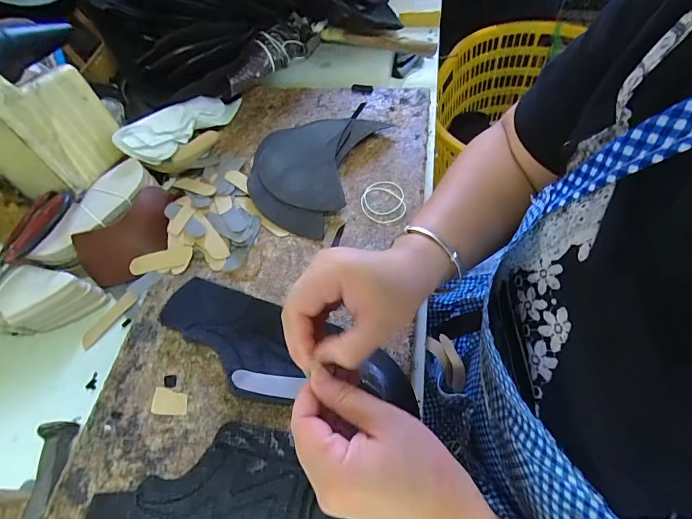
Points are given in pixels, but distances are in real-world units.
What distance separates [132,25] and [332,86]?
285 mm

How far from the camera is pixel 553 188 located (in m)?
0.25

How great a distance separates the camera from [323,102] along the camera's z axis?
0.56 metres

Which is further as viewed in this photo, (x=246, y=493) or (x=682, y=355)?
(x=246, y=493)

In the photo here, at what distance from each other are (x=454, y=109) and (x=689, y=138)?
1.05 metres

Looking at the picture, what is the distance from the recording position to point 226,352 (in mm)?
360

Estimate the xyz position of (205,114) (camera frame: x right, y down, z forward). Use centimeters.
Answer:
(-20.0, -20.7, 54.0)

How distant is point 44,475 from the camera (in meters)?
0.34

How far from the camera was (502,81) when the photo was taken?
46.18 inches

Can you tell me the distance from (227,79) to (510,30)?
2.905 ft

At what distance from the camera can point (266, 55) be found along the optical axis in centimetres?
57.9

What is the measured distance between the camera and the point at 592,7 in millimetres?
1651

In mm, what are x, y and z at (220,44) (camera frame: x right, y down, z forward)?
(-164, -281, 497)

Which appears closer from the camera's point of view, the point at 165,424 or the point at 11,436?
the point at 165,424

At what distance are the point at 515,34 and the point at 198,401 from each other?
1.21 meters

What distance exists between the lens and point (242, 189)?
1.592 feet

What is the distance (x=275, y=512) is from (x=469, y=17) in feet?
3.79

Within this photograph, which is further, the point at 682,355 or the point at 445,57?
the point at 445,57

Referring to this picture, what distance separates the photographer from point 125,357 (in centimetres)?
38.6

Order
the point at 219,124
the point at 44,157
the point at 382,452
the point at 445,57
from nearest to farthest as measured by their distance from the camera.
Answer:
the point at 382,452
the point at 44,157
the point at 219,124
the point at 445,57

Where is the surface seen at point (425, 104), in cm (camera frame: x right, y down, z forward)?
(11.4, -22.0, 54.1)

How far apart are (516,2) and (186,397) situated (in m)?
1.29

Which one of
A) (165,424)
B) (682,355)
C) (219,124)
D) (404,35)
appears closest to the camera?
(682,355)
